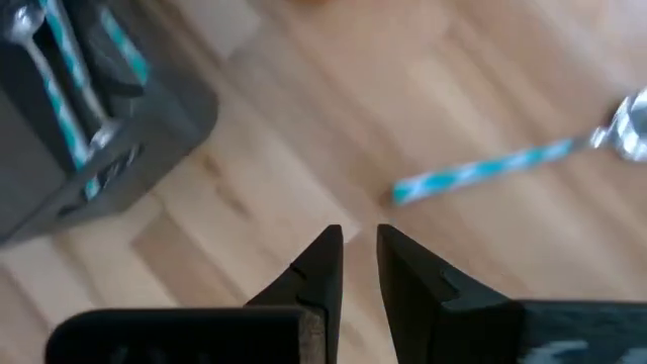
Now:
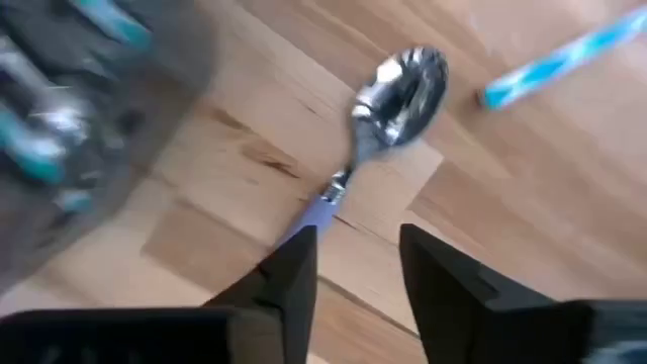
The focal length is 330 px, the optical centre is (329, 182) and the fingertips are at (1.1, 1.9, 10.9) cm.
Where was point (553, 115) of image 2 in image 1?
[451, 218]
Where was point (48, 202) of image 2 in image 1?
[77, 186]
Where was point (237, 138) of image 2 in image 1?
[214, 180]
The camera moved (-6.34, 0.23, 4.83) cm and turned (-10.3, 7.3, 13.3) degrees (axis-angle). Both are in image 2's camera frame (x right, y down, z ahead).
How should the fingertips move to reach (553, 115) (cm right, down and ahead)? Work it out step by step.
In image 1: (451, 218)
Lens distortion: small
With the camera's turn undone = (451, 218) rotated by (10.3, -7.3, -13.3) degrees = (404, 135)
Shift in x = 404 - 553 = -149 px
Pixels from centre = 404 - 329 = 75 px
Depth = (focal length * move right - pixels from centre * move ahead) / shift = (330 * (-6.34) - 75 * 4.83) / (-149) = (-2092.2 - 362.25) / (-149) = -2454.45 / (-149) = 16.5 cm
Right of the camera = (x - centre x) * depth / focal length = (553 - 329) * 16.5 / 330 = 11.2 cm
Down from the camera = (y - centre y) * depth / focal length = (115 - 182) * 16.5 / 330 = -3.4 cm
Offset = (right, down, depth) - fingertips = (11.2, -3.4, 16.5) - (1.1, 1.9, 10.9) = (10.1, -5.3, 5.6) cm
Between the fingers? no
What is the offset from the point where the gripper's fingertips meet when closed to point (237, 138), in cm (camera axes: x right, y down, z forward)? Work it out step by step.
In image 1: (214, 180)
Lens distortion: small
With the camera's turn undone = (214, 180) rotated by (10.3, -7.3, -13.3) degrees = (159, 152)
Shift in x = 159 - 237 = -78 px
Pixels from centre = 159 - 329 = -170 px
Depth = (focal length * move right - pixels from centre * move ahead) / shift = (330 * (-6.34) - (-170) * 4.83) / (-78) = (-2092.2 - (-821.1)) / (-78) = -1271.1 / (-78) = 16.3 cm
Right of the camera = (x - centre x) * depth / focal length = (237 - 329) * 16.3 / 330 = -4.5 cm
Down from the camera = (y - centre y) * depth / focal length = (138 - 182) * 16.3 / 330 = -2.2 cm
Offset = (right, down, depth) - fingertips = (-4.5, -2.2, 16.3) - (1.1, 1.9, 10.9) = (-5.6, -4.1, 5.4) cm
Between the fingers? no
